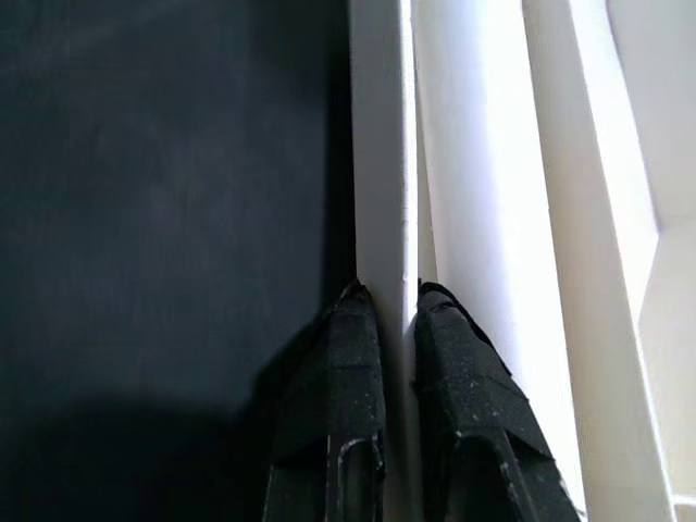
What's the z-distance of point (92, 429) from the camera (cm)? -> 8.3 cm
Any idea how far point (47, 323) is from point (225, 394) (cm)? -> 3.9 cm
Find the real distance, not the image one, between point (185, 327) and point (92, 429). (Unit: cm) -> 2.6 cm
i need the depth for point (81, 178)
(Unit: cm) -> 9.8 cm
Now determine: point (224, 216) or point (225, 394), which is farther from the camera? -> point (224, 216)
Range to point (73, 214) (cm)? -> 9.6 cm
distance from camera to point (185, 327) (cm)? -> 9.7 cm
